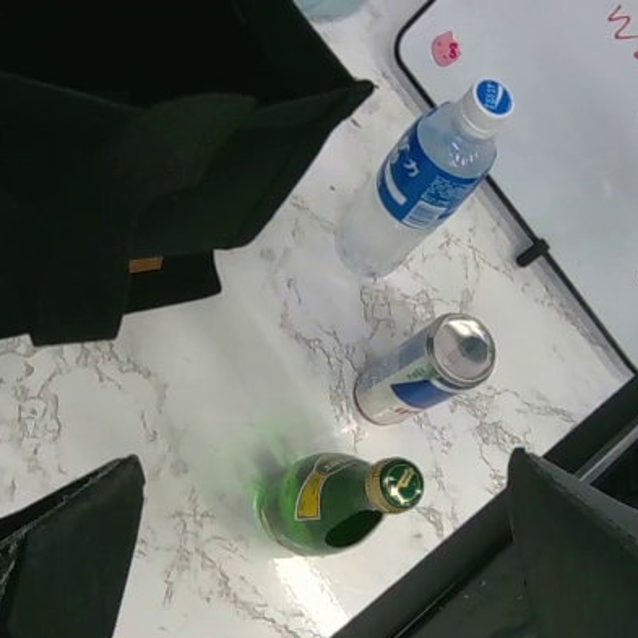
[INFO] forward gap from the gripper tips along the gripper's axis to the green bottle: 4.1 inches.
